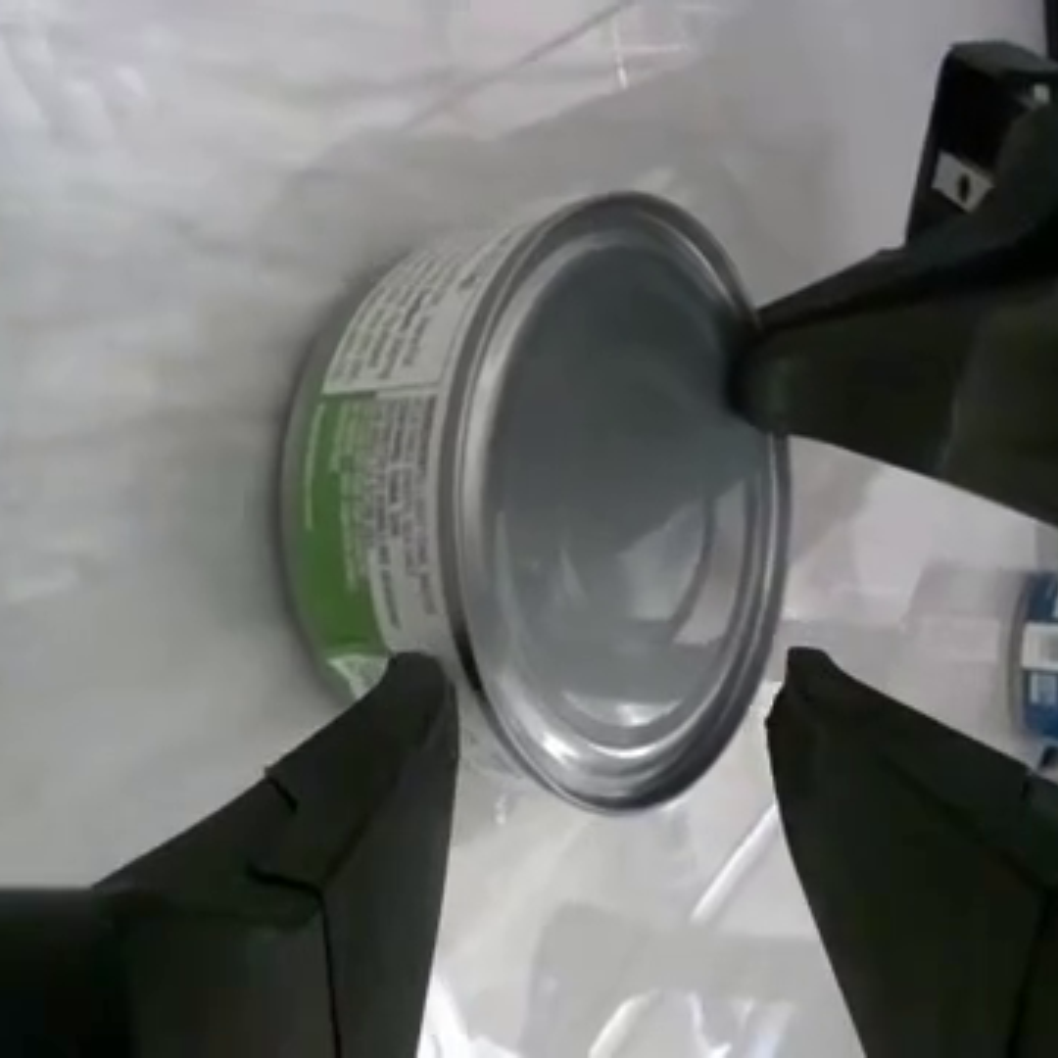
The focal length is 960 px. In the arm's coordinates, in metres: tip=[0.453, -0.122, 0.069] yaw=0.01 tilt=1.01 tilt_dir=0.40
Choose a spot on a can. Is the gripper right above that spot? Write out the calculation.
Can: pixel (536, 489)
Going straight down, the gripper lands at: (532, 695)
Gap right in the picture ≈ 0.002 m
Gap up in the picture ≈ 0.025 m
Picture right, in the arm's axes = (cos(yaw), sin(yaw)) = (cos(0.01), sin(0.01)) = (1.000, 0.010)
Picture up, in the arm's axes = (-sin(yaw), cos(yaw)) = (-0.010, 1.000)
Move = gap right × picture right + gap up × picture up = 0.002 × (1.000, 0.010) + 0.025 × (-0.010, 1.000) = (0.002, 0.025) m
New position = tip + move = (0.453, -0.122) + (0.002, 0.025) = (0.455, -0.097) m
Length of the move = √(0.002² + 0.025²) = 0.025 m
Lined up (within 0.02 m)? 0.025 ≥ 0.02, so no
